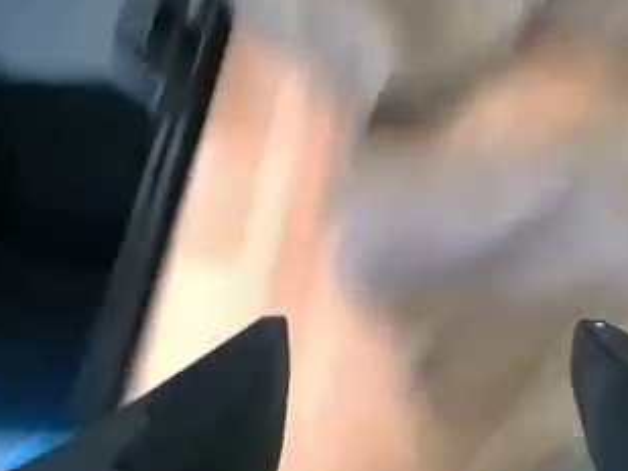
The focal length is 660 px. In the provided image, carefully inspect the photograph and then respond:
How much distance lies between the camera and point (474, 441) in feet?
0.900

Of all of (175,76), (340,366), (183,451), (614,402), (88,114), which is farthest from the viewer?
(88,114)

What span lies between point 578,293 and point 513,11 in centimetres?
14.9

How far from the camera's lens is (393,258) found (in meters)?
0.311

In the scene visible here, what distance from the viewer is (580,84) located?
0.305 m

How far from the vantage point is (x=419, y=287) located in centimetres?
30.5

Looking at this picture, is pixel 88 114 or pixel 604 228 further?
pixel 88 114

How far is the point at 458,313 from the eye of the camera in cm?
29.5

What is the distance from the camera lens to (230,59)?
407 millimetres

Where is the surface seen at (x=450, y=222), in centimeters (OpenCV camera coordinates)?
(6.3, -0.6, 30.0)

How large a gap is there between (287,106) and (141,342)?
153 millimetres

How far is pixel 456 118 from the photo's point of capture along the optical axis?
0.328 metres

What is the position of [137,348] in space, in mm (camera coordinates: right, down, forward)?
(-95, 61, 367)

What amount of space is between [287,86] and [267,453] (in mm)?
314

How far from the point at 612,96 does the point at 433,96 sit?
0.286ft

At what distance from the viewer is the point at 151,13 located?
39.6 cm

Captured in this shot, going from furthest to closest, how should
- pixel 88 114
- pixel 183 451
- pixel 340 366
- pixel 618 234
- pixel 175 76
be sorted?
pixel 88 114 > pixel 175 76 > pixel 340 366 > pixel 618 234 > pixel 183 451

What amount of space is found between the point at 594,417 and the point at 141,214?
1.101 ft

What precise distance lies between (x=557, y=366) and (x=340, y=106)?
0.178 metres

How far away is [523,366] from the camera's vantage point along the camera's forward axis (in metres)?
0.275

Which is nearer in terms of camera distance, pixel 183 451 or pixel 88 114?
pixel 183 451

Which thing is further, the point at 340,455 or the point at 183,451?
the point at 340,455

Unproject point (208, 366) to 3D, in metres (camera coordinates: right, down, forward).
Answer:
(-0.013, 0.016, 0.084)
